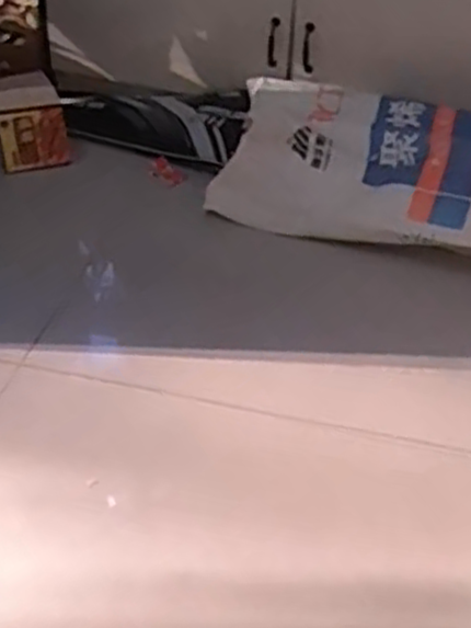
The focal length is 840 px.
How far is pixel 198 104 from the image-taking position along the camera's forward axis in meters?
1.766

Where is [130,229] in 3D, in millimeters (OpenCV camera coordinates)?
(-207, -170, 1674)

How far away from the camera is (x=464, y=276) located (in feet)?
5.043

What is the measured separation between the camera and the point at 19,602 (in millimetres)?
1041

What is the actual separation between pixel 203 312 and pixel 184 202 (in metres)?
0.228

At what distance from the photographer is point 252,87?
1.727 meters

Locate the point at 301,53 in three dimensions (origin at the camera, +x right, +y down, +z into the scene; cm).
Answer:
(13.6, -53.7, 168.0)

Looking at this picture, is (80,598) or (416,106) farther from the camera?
(416,106)

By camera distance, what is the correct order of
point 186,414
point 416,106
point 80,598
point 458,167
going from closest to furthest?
1. point 80,598
2. point 186,414
3. point 458,167
4. point 416,106

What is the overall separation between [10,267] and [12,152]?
225mm

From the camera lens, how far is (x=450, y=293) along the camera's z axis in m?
1.560

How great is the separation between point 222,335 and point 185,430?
1.573ft

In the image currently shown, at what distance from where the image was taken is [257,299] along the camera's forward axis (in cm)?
169.0

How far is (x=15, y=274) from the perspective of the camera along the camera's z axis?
1677 mm

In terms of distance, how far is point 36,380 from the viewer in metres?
1.282

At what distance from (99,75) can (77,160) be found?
0.794ft

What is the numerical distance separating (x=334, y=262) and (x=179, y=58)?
54.3cm

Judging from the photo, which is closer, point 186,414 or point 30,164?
point 186,414

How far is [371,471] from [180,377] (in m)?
0.330

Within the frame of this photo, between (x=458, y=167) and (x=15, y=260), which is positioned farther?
(x=15, y=260)

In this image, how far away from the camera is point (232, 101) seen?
1.694 metres

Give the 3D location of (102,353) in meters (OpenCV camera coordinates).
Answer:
(-0.208, 0.060, 1.343)

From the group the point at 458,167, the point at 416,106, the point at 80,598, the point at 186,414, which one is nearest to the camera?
the point at 80,598
